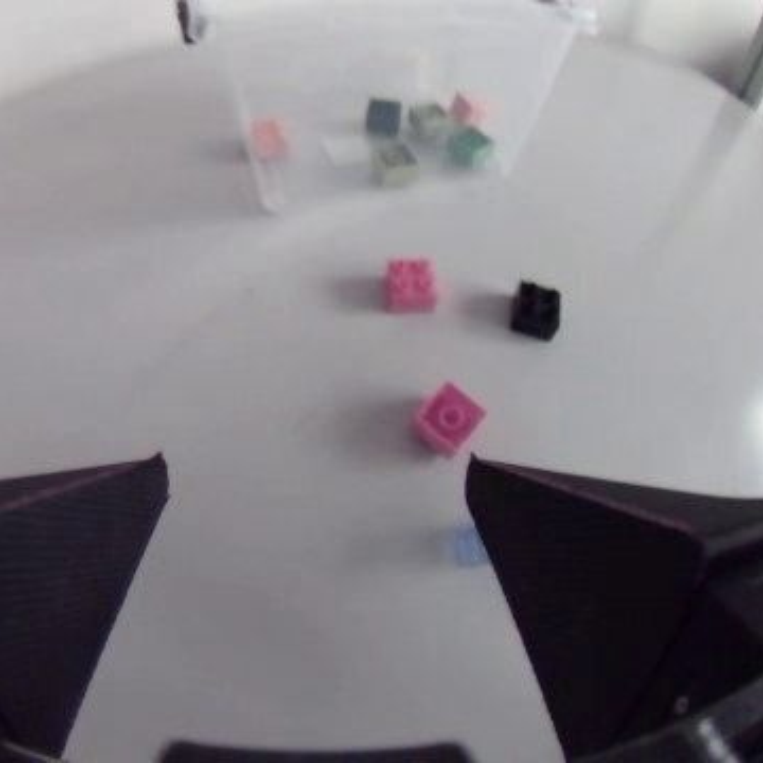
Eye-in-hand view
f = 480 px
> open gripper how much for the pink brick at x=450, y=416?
1.3 inches.
